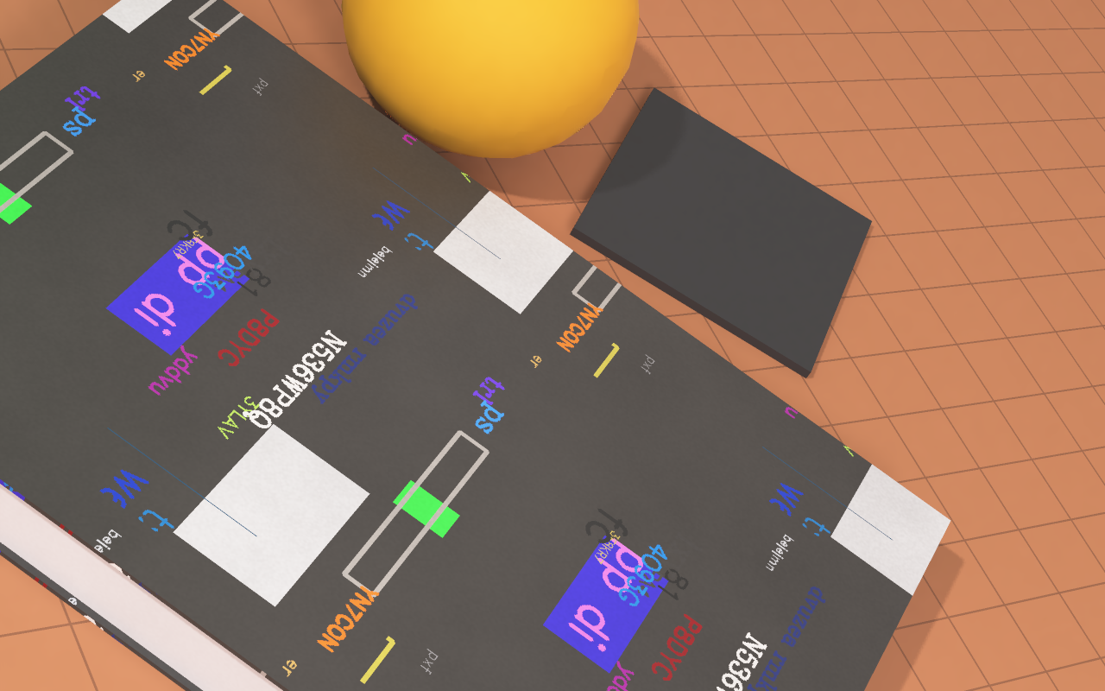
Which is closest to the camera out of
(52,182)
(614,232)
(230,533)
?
(230,533)

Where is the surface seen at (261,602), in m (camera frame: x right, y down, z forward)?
(-0.050, 0.044, 0.413)

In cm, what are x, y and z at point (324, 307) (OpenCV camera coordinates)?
(-4.4, -0.7, 46.5)

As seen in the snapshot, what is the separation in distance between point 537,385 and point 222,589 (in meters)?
0.09

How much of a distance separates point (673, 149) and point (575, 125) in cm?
5.5

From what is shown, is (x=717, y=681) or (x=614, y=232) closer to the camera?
(x=717, y=681)

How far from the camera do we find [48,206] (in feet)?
1.48

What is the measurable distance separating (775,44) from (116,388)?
0.25 metres

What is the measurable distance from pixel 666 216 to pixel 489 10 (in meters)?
0.08

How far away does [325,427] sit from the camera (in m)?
0.45

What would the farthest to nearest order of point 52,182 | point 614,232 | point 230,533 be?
point 614,232
point 52,182
point 230,533

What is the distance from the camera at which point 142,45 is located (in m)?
0.49

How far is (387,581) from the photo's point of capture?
1.402 feet

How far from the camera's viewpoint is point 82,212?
0.45 meters

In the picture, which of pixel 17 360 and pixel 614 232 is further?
pixel 614 232

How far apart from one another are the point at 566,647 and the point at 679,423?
0.224ft

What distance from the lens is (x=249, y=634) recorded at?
40.7cm

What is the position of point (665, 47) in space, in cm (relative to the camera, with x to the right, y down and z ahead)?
(2.8, -7.4, 59.9)

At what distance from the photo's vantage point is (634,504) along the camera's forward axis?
1.529 ft

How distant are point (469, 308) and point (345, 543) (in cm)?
7.1

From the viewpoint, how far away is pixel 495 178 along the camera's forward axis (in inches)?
21.21

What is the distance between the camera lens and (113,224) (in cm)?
45.6

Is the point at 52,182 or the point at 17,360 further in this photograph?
the point at 52,182
